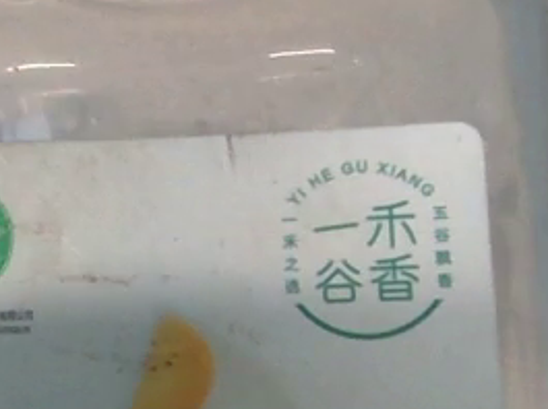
- Range to the surface at (x=338, y=15)? Round it.
- ~8cm
- Please report the distance between the lens and the surface at (x=195, y=155). Round it.
- ~7cm
- need distance the surface at (x=61, y=98) to the surface at (x=166, y=325)
Round it.
- ~2cm
- What distance is the surface at (x=61, y=98) from the camera at? Round it.
- ~7cm
- Camera distance of the surface at (x=391, y=155)? Round it.
- ~8cm
